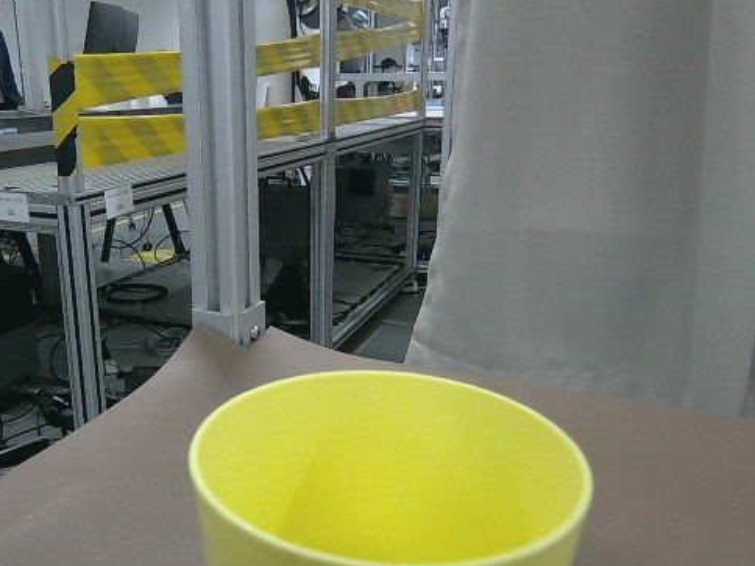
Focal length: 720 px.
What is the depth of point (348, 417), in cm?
18.6
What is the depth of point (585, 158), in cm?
88.6
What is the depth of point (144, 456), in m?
0.324
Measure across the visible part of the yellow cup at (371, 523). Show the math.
True size ≈ 6.8 cm
Endpoints: (202, 523), (581, 523)
Size in the image = 581 - 202 = 379 px
